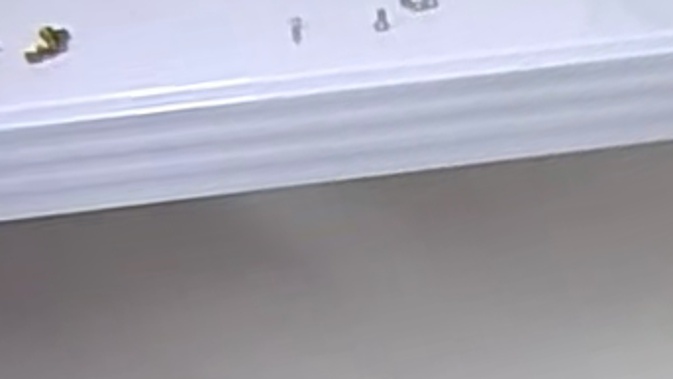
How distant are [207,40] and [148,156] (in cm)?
20.3

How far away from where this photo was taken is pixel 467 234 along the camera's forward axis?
1.226m

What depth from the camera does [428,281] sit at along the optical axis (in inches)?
48.57

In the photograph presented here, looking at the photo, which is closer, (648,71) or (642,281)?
(648,71)

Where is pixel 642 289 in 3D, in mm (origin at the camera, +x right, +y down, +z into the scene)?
(325, 106, 1291)

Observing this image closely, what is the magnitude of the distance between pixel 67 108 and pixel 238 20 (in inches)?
8.81

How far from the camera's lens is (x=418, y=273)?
122.5 centimetres

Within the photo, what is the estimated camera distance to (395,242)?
1.192m

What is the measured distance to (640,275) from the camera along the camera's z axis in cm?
128.7

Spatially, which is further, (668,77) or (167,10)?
(167,10)

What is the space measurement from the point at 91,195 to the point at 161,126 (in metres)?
0.046

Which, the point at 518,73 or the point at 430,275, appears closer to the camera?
the point at 518,73

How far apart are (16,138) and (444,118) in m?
0.185

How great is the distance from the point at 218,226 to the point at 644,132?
550 millimetres

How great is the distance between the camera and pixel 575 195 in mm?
1225

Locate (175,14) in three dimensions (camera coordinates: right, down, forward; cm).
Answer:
(-9.5, -10.4, 72.1)

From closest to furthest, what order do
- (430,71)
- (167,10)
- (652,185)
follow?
1. (430,71)
2. (167,10)
3. (652,185)

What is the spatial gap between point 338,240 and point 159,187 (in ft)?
1.975

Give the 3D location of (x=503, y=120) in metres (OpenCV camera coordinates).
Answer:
(0.075, -0.031, 0.542)

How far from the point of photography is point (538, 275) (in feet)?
4.132

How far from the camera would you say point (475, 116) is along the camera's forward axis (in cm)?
54.0

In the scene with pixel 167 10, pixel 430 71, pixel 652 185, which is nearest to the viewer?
pixel 430 71

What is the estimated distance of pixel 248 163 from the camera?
53.8cm
